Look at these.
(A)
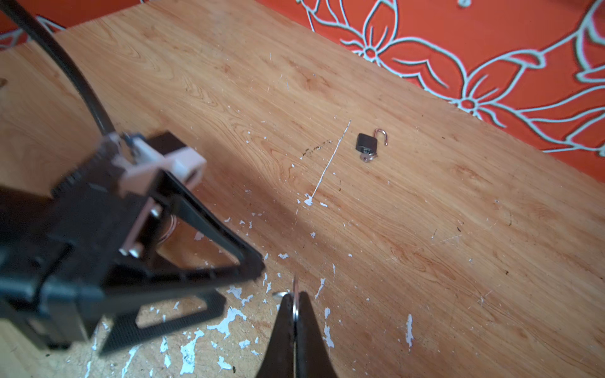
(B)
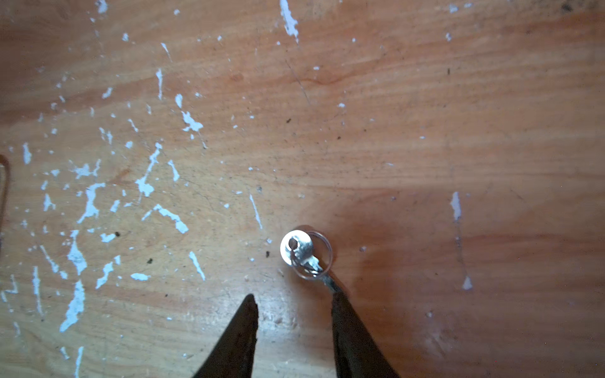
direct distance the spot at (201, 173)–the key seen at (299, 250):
8 centimeters
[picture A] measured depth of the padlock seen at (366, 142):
34 centimeters
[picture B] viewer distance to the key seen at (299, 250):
12 centimeters
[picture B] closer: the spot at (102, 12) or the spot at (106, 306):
the spot at (106, 306)
